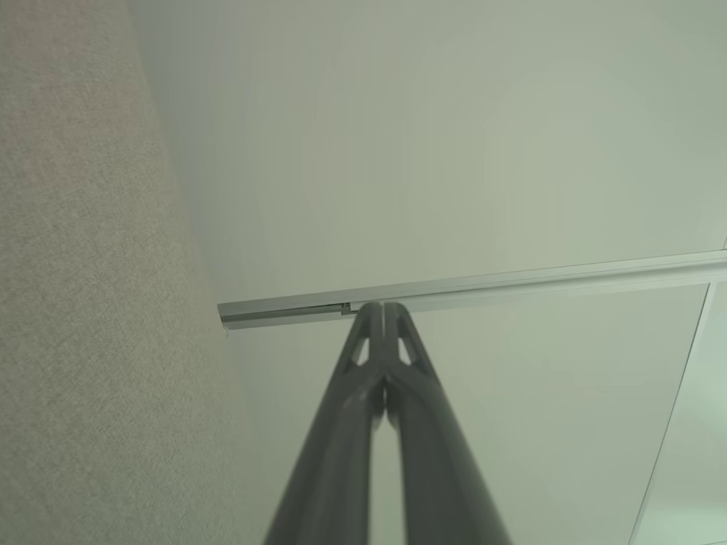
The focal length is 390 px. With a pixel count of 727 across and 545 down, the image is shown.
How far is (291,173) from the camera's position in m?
0.651

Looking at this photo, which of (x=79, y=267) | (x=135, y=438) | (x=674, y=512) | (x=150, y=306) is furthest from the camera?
(x=674, y=512)

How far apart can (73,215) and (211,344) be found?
18.8 cm

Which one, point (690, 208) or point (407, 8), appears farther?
point (690, 208)

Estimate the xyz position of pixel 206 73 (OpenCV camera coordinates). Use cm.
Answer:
(-23.1, -29.5, 59.2)

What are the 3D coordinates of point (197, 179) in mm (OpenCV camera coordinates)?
(-270, -151, 653)

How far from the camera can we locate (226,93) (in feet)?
1.972

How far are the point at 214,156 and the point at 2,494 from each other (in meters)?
0.572

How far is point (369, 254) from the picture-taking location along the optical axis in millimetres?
695

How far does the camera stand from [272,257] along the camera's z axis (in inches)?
27.21

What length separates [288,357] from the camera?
0.751 metres

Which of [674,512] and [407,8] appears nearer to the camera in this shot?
[407,8]

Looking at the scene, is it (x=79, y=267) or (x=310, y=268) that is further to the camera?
(x=310, y=268)

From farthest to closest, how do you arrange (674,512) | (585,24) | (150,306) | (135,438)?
(674,512) > (585,24) > (150,306) > (135,438)

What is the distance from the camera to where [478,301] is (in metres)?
0.697

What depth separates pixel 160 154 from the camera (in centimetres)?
30.9

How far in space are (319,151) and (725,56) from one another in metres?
0.651

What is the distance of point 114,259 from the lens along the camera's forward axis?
0.231m

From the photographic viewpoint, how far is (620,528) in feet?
3.021

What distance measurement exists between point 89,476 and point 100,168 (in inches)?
6.48

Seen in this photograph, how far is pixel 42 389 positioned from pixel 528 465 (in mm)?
935

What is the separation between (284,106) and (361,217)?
0.209 meters

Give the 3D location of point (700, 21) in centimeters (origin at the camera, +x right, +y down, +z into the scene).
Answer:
(50.4, -37.8, 53.1)
